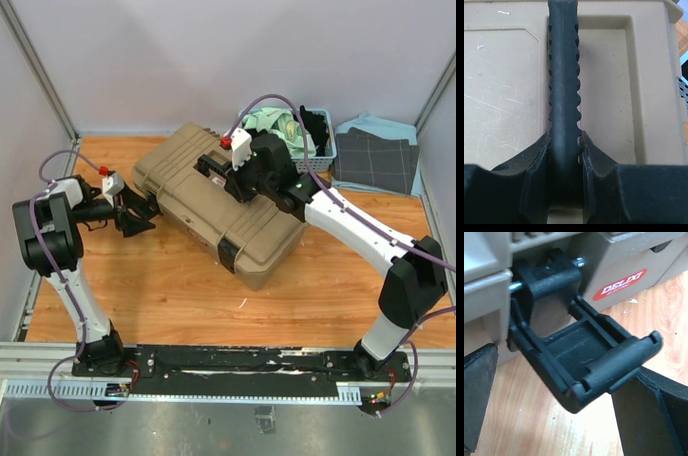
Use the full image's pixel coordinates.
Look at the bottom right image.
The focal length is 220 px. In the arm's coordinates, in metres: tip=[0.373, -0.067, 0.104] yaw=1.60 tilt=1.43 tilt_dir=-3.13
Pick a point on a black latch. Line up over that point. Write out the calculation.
Black latch: pixel (586, 350)
Spot straight below the gripper: (539, 388)
Gap right in the picture ≈ 0.013 m
Gap up in the picture ≈ -0.018 m (measured in the arm's xy plane; from this camera angle, the point appears above the landing spot)
Picture right, in the arm's axes = (cos(yaw), sin(yaw)) = (cos(1.60), sin(1.60)) = (-0.029, 1.000)
Picture up, in the arm's axes = (-sin(yaw), cos(yaw)) = (-1.000, -0.029)
Move = gap right * picture right + gap up * picture up = 0.013 * (-0.029, 1.000) + (-0.018) * (-1.000, -0.029) = (0.018, 0.014) m
New position = tip + move = (0.373, -0.067) + (0.018, 0.014) = (0.391, -0.053) m
Distance to move = sqrt(0.018^2 + 0.014^2) = 0.023 m
Lined up before the move (within 0.02 m)? 0.023 >= 0.02, so no
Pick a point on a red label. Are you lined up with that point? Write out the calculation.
Red label: pixel (622, 283)
Spot straight below the gripper: (539, 388)
Gap right in the picture ≈ 0.078 m
Gap up in the picture ≈ 0.098 m
Picture right, in the arm's axes = (cos(yaw), sin(yaw)) = (cos(1.60), sin(1.60)) = (-0.029, 1.000)
Picture up, in the arm's axes = (-sin(yaw), cos(yaw)) = (-1.000, -0.029)
Move = gap right * picture right + gap up * picture up = 0.078 * (-0.029, 1.000) + 0.098 * (-1.000, -0.029) = (-0.100, 0.075) m
New position = tip + move = (0.373, -0.067) + (-0.100, 0.075) = (0.273, 0.008) m
Distance to move = sqrt((-0.100)^2 + 0.075^2) = 0.125 m
Lined up (within 0.02 m)? 0.125 >= 0.02, so no
